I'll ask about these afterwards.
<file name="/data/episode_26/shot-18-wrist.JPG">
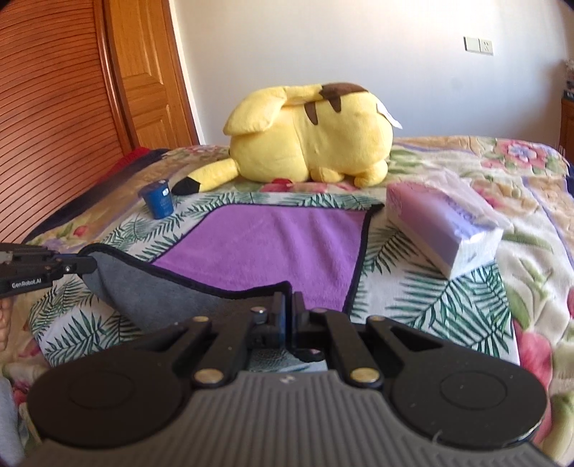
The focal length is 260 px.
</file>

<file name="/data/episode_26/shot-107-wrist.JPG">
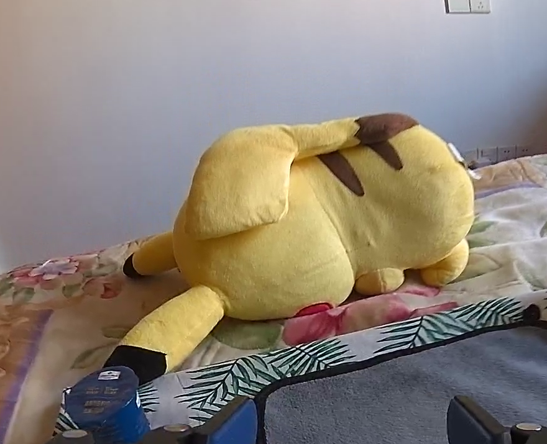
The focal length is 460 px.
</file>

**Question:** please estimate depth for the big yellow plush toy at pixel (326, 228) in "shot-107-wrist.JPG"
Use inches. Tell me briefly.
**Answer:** 20.7in or so.

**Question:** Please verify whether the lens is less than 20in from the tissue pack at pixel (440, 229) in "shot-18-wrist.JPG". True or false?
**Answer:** True.

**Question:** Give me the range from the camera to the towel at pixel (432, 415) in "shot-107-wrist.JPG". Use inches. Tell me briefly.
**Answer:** The camera is 12.5in from the towel at pixel (432, 415) in "shot-107-wrist.JPG".

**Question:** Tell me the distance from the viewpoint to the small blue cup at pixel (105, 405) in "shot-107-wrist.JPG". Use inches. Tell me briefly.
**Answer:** It's 12.8in away.

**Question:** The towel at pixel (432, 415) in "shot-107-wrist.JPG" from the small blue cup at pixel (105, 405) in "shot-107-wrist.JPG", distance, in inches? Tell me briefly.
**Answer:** Roughly 10.1in.

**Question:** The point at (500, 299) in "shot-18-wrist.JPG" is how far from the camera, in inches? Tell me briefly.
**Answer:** Looks like 8.2in.

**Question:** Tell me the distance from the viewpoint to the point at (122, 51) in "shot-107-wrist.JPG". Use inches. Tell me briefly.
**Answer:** Looks like 54.3in.

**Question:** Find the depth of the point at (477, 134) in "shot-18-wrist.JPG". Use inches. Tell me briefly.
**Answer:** I'd estimate 44.0in.

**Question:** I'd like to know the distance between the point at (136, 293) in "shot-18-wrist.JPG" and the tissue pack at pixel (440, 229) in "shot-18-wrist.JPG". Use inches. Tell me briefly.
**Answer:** Just about 11.9in.

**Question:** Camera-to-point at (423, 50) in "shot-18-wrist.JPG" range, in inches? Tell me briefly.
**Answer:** I'd estimate 39.4in.

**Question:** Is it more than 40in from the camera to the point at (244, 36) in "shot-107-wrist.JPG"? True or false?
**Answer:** True.

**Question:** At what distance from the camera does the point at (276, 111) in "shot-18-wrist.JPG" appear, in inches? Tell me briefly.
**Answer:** About 20.6in.

